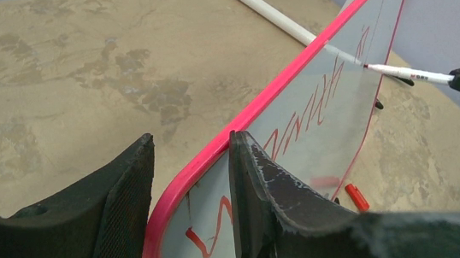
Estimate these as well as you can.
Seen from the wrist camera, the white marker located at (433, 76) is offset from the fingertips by 20.9 centimetres to the right.
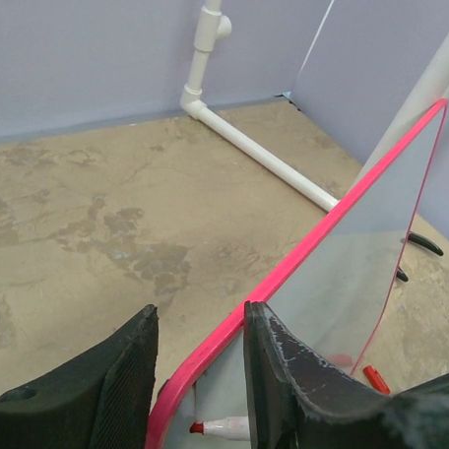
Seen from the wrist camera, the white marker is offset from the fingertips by 0.8 centimetres to the right.
